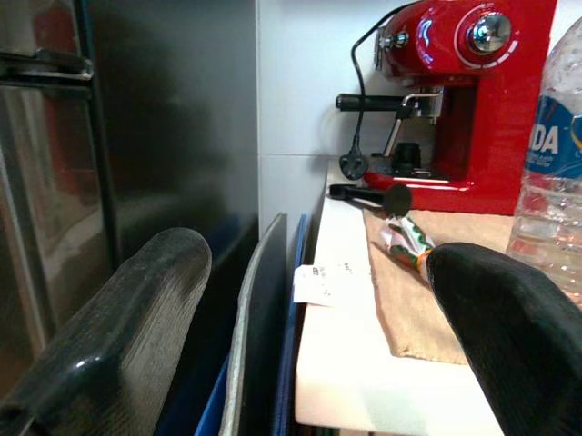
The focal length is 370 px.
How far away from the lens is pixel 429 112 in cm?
58.8

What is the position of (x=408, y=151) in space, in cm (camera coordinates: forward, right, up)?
(67.3, 21.0, 12.5)

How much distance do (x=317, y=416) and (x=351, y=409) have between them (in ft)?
0.065

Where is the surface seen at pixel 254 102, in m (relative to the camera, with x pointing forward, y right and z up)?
(0.679, -0.072, 0.216)

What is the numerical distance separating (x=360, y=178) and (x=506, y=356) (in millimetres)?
573

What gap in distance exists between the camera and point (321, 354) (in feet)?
0.722

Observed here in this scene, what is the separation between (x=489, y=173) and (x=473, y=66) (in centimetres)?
14.4

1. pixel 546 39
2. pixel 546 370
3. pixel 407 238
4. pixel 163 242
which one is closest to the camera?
pixel 546 370

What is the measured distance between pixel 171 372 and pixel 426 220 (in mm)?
454

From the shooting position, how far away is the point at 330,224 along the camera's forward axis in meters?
0.464

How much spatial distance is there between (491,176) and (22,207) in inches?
20.86

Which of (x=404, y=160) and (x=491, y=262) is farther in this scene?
(x=404, y=160)

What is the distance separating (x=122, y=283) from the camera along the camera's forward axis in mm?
70

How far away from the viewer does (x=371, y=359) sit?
0.716 feet

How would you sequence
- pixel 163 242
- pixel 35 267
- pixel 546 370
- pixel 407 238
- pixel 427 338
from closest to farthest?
pixel 546 370 < pixel 163 242 < pixel 35 267 < pixel 427 338 < pixel 407 238

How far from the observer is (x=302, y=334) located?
0.774ft

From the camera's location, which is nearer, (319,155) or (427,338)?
(427,338)

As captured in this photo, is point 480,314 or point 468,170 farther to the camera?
point 468,170

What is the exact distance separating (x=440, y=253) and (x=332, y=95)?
68.9 cm

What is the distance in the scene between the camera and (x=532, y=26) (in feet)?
1.510

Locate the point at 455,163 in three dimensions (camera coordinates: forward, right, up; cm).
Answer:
(57.0, 25.0, 8.6)

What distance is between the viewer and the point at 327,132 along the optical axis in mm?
765

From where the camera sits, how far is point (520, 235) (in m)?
0.249
